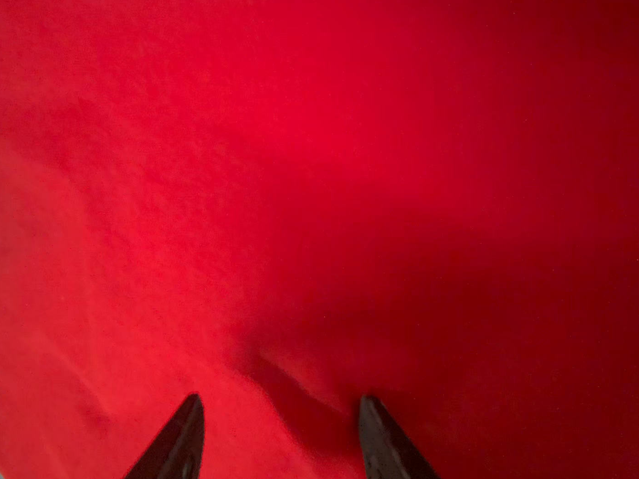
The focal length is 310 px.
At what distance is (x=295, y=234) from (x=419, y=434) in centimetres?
6.5

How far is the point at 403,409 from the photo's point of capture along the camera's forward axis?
94 mm

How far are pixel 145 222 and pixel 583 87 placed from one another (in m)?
0.126

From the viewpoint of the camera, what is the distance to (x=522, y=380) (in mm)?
82

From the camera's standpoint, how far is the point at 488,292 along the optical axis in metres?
0.081

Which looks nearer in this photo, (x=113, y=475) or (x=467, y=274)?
(x=467, y=274)

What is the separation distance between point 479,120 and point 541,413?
68 mm

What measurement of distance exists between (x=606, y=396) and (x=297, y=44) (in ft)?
0.353

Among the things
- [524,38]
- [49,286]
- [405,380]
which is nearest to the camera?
[524,38]

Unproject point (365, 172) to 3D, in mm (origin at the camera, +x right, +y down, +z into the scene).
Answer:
(12, -17, 85)

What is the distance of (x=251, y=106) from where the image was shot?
88 millimetres

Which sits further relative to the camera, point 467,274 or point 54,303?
point 54,303

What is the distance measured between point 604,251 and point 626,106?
0.091 ft

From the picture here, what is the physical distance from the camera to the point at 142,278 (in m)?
0.113

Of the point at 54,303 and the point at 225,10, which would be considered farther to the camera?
the point at 54,303

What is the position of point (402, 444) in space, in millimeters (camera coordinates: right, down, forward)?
(19, 44, 74)

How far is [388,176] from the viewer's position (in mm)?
83

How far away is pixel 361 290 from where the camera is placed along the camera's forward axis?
0.300 feet

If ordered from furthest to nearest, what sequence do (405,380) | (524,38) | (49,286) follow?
(49,286) > (405,380) > (524,38)

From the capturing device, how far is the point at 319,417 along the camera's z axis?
10.2 cm

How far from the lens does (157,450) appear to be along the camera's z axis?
70 millimetres

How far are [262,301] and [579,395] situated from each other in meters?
0.083

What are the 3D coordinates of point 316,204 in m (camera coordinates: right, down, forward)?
(-0.001, -0.009, 0.089)
